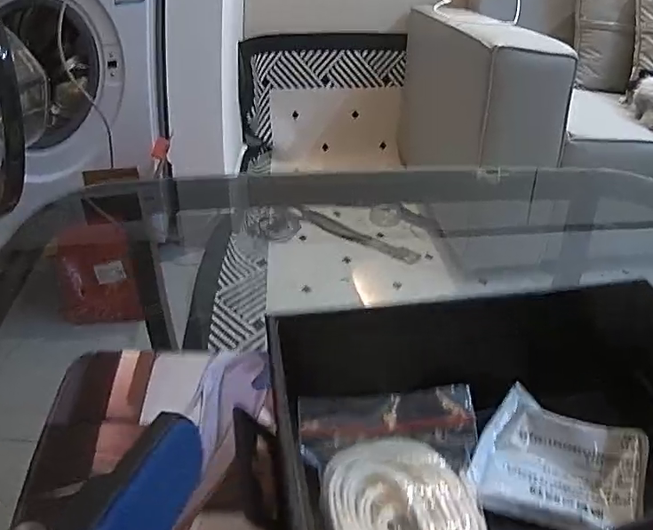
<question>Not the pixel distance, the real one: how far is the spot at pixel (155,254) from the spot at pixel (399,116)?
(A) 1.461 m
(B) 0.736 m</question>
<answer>(A)</answer>
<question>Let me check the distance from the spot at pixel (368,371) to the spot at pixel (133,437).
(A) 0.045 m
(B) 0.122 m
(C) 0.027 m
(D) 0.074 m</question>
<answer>(B)</answer>
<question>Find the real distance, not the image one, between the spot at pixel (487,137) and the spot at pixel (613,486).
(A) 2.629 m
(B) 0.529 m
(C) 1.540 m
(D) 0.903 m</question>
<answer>(D)</answer>
